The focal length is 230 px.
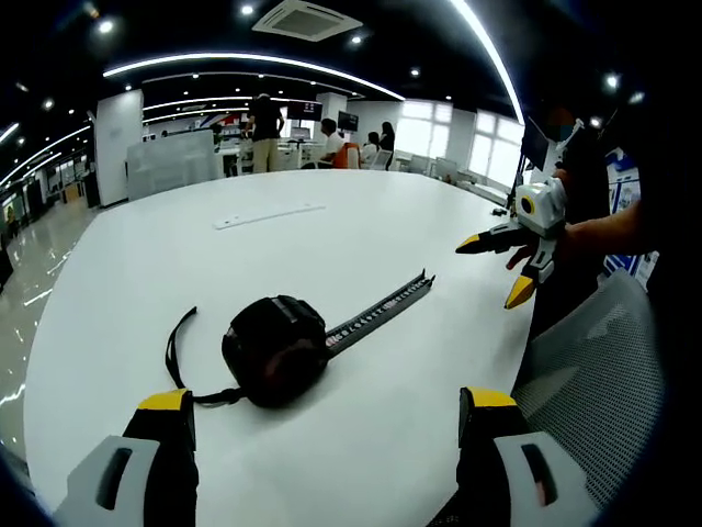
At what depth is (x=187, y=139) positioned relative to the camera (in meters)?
0.784

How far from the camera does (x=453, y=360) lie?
0.234 meters

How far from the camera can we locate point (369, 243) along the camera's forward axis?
0.451 m

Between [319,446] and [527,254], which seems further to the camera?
[527,254]

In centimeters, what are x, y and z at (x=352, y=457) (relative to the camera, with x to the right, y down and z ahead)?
(1.1, 14.4, 14.8)

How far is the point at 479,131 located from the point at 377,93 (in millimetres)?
2968

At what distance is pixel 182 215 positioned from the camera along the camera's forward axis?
1.732 feet

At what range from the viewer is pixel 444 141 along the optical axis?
14.814 ft

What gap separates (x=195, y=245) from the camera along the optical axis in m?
0.398

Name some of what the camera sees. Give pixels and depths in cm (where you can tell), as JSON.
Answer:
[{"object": "case", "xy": [275, 349], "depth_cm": 14.8}, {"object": "grey mesh chair", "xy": [598, 363]}]

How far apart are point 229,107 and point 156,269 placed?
23.494ft

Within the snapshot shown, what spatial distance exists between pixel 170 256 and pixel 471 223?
828 millimetres

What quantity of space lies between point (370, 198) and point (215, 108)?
23.016 ft

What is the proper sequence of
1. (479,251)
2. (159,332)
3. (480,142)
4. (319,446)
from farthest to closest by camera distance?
(480,142) > (479,251) > (159,332) > (319,446)

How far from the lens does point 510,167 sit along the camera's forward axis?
355.7 centimetres

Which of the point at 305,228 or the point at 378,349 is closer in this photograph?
the point at 378,349

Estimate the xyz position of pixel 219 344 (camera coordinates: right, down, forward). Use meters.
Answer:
(-0.132, 0.072, 0.228)

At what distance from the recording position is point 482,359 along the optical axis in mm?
234
